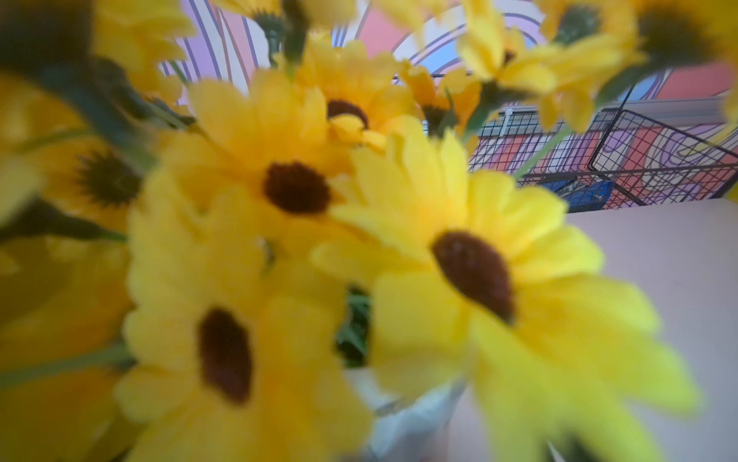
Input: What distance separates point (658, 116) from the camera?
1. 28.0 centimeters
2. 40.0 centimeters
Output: 2. 40.0 centimeters
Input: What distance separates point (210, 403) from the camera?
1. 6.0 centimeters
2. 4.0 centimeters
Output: 1. 6.0 centimeters
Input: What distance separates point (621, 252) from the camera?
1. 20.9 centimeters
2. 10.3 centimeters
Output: 1. 20.9 centimeters
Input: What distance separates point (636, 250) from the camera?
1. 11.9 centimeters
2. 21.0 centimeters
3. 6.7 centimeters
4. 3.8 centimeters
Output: 2. 21.0 centimeters
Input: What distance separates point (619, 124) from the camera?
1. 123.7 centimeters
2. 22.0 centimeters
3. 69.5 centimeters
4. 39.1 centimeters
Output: 4. 39.1 centimeters
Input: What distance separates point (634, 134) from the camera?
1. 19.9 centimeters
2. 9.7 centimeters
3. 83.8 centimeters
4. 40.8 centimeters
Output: 4. 40.8 centimeters
